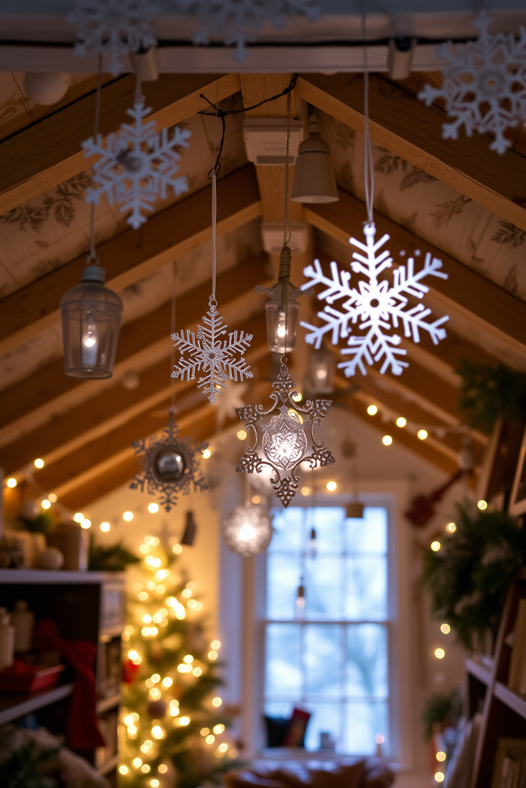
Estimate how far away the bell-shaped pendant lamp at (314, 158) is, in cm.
226.0
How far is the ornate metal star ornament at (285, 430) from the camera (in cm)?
178.2
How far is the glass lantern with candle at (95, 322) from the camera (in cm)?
182.4
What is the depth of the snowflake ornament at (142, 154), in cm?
125.0
